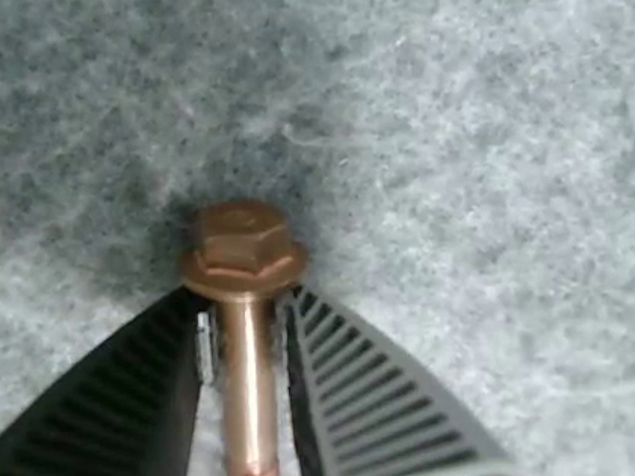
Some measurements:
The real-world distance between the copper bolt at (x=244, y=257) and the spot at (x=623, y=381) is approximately 0.082 m.
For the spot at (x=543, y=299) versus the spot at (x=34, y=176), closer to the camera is the spot at (x=34, y=176).
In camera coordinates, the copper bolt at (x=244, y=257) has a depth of 0.106 m.
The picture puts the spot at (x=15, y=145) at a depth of 0.105 m.
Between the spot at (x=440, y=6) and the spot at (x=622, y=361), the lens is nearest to the spot at (x=440, y=6).
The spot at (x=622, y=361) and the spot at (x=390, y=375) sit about 0.064 m from each other.
